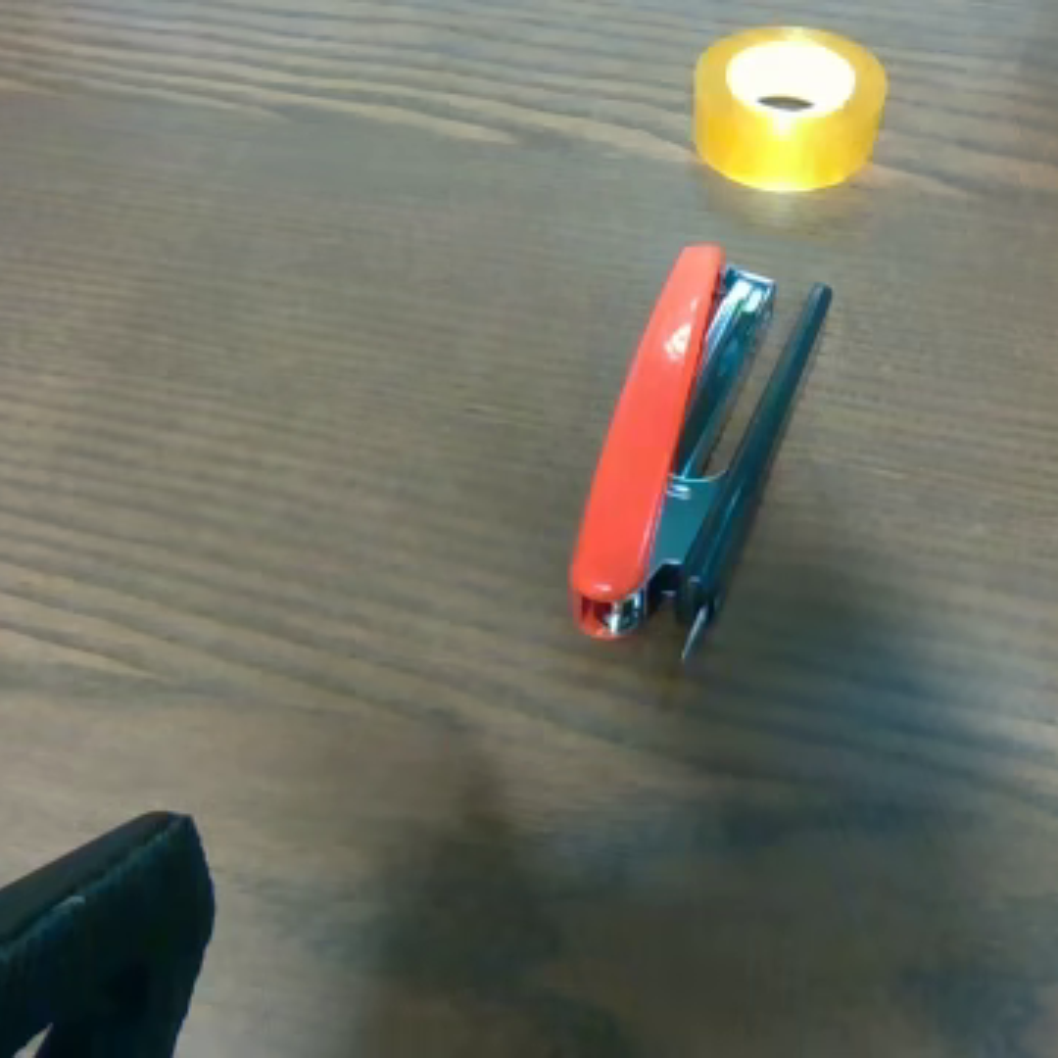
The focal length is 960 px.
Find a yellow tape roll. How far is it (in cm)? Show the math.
Location: (792, 83)
Edge pixels: (695, 108), (880, 108)
Apparent size = 880 - 695 = 185 px
True size ≈ 5.2 cm
Depth = focal length × true size / apparent size = 960 × 5.2 / 185 = 27.0 cm
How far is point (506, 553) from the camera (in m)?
0.214
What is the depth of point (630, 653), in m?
0.202
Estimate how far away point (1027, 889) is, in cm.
17.7
